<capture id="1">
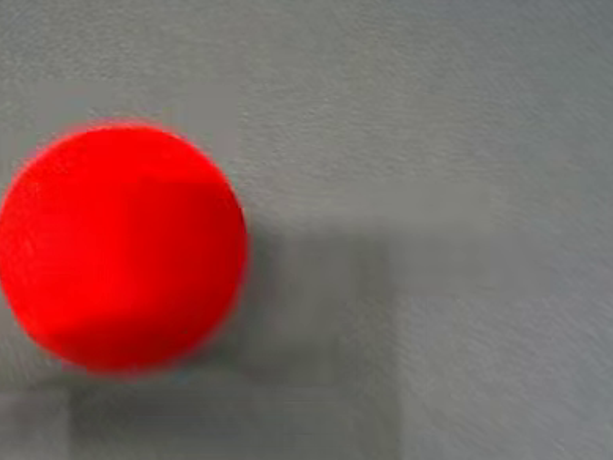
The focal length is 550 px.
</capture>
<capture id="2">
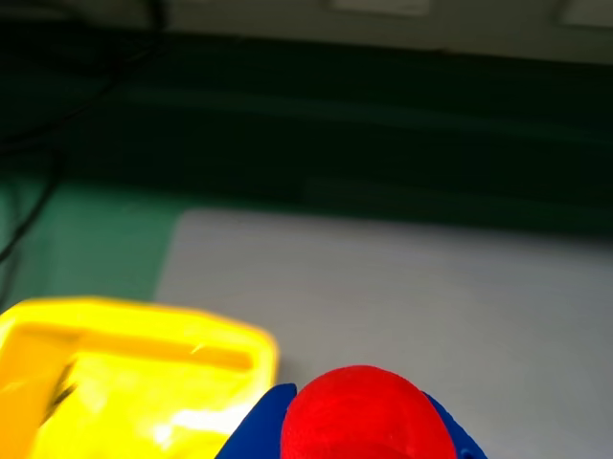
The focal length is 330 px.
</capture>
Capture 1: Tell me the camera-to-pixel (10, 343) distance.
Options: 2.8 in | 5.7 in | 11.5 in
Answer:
5.7 in
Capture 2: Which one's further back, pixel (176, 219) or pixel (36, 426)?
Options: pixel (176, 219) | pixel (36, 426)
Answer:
pixel (176, 219)
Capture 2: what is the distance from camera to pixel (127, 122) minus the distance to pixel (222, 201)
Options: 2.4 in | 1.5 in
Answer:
1.5 in
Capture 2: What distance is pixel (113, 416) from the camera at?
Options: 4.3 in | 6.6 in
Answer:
6.6 in
